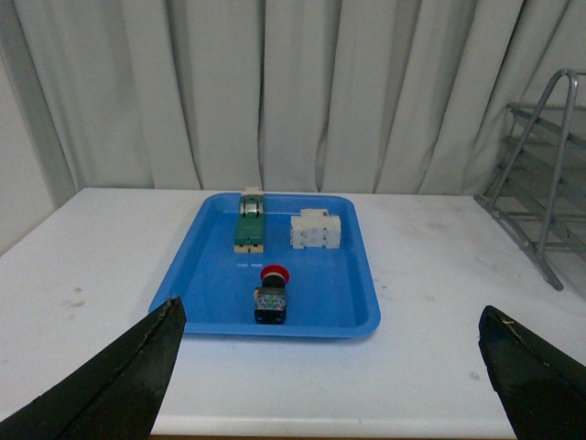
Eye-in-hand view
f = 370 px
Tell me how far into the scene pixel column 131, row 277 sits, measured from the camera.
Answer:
About 50.9 centimetres.
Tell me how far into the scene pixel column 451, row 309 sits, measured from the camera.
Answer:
About 46.7 centimetres.
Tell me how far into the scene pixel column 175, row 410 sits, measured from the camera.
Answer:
About 34.4 centimetres.
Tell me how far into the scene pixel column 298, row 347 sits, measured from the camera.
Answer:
About 40.9 centimetres.
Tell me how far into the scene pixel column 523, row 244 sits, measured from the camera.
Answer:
About 59.2 centimetres.
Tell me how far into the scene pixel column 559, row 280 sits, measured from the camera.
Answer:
About 51.1 centimetres.
